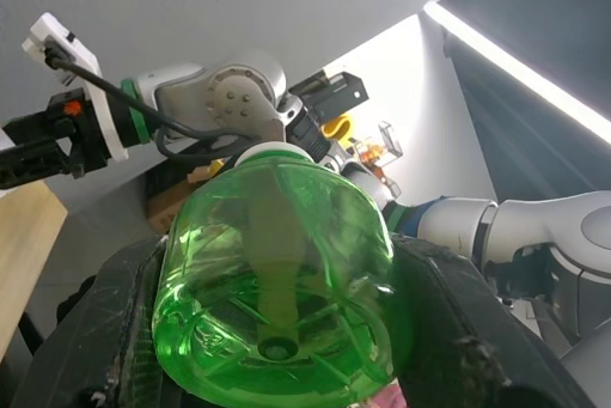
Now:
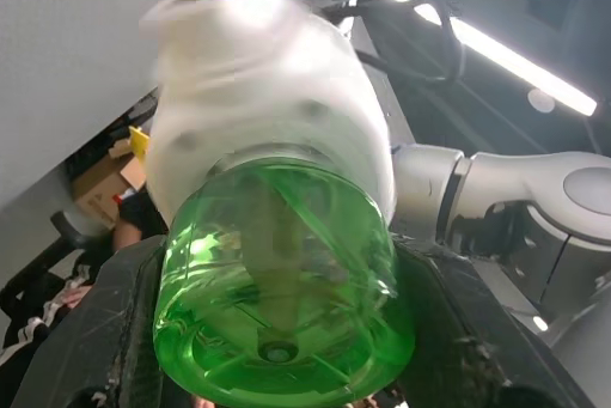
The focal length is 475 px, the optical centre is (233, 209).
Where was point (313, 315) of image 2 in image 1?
moved
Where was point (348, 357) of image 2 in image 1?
on the gripper
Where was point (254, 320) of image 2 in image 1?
moved
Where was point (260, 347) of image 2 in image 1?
moved
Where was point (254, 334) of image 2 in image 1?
moved
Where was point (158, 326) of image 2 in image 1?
on the gripper
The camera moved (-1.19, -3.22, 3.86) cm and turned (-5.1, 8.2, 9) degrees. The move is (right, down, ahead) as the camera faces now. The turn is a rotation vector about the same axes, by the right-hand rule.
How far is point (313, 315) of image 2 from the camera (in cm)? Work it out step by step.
Match in image 1: it moved, so can't triangulate
Depth ≈ 7.2 cm
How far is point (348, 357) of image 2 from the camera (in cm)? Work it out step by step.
Match in image 1: it moves with the camera, so can't triangulate
Depth ≈ 7.6 cm
